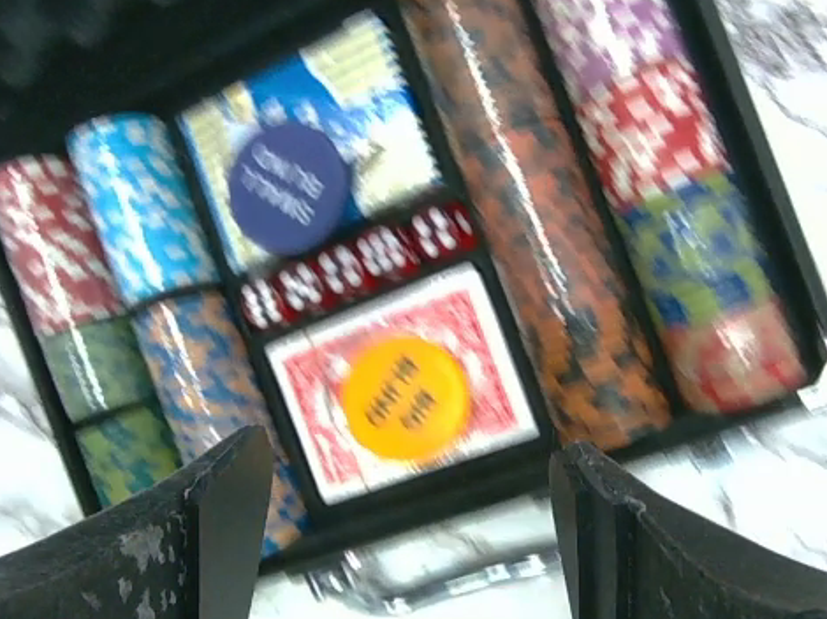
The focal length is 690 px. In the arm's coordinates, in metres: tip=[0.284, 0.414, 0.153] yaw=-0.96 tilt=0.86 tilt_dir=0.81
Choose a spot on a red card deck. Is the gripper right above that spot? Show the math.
Red card deck: at (312, 435)
Where the gripper would land: (493, 411)
Gap right in the picture: about -0.072 m
Gap up in the picture: about -0.010 m
Picture right, in the arm's axes = (cos(yaw), sin(yaw)) = (cos(-0.96), sin(-0.96)) = (0.574, -0.819)
Picture up, in the arm's axes = (-sin(yaw), cos(yaw)) = (0.819, 0.574)
Move = gap right * picture right + gap up * picture up = -0.072 * (0.574, -0.819) + (-0.010) * (0.819, 0.574) = (-0.050, 0.053) m
New position = tip + move = (0.284, 0.414) + (-0.050, 0.053) = (0.234, 0.467) m
Distance to move = sqrt((-0.050)^2 + 0.053^2) = 0.073 m
Lined up (within 0.02 m)? 0.073 >= 0.02, so no
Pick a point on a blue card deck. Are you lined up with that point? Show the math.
Blue card deck: at (382, 116)
Where the gripper would land: (493, 411)
Gap right in the picture: about -0.037 m
Gap up in the picture: about 0.109 m
Picture right, in the arm's axes = (cos(yaw), sin(yaw)) = (cos(-0.96), sin(-0.96)) = (0.574, -0.819)
Picture up, in the arm's axes = (-sin(yaw), cos(yaw)) = (0.819, 0.574)
Move = gap right * picture right + gap up * picture up = -0.037 * (0.574, -0.819) + 0.109 * (0.819, 0.574) = (0.068, 0.093) m
New position = tip + move = (0.284, 0.414) + (0.068, 0.093) = (0.352, 0.507) m
Distance to move = sqrt(0.068^2 + 0.093^2) = 0.115 m
Lined up (within 0.02 m)? 0.115 >= 0.02, so no
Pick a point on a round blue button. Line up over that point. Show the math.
Round blue button: at (287, 187)
Where the gripper would land: (493, 411)
Gap right in the picture: about -0.071 m
Gap up in the picture: about 0.084 m
Picture right, in the arm's axes = (cos(yaw), sin(yaw)) = (cos(-0.96), sin(-0.96)) = (0.574, -0.819)
Picture up, in the arm's axes = (-sin(yaw), cos(yaw)) = (0.819, 0.574)
Move = gap right * picture right + gap up * picture up = -0.071 * (0.574, -0.819) + 0.084 * (0.819, 0.574) = (0.028, 0.106) m
New position = tip + move = (0.284, 0.414) + (0.028, 0.106) = (0.312, 0.520) m
Distance to move = sqrt(0.028^2 + 0.106^2) = 0.110 m
Lined up before the move (within 0.02 m)? 0.110 >= 0.02, so no
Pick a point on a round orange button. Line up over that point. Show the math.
Round orange button: at (409, 396)
Where the gripper would land: (493, 411)
Gap right in the picture: about -0.028 m
Gap up in the picture: about 0.006 m
Picture right, in the arm's axes = (cos(yaw), sin(yaw)) = (cos(-0.96), sin(-0.96)) = (0.574, -0.819)
Picture up, in the arm's axes = (-sin(yaw), cos(yaw)) = (0.819, 0.574)
Move = gap right * picture right + gap up * picture up = -0.028 * (0.574, -0.819) + 0.006 * (0.819, 0.574) = (-0.011, 0.026) m
New position = tip + move = (0.284, 0.414) + (-0.011, 0.026) = (0.273, 0.440) m
Distance to move = sqrt((-0.011)^2 + 0.026^2) = 0.028 m
Lined up before the move (within 0.02 m)? 0.028 >= 0.02, so no
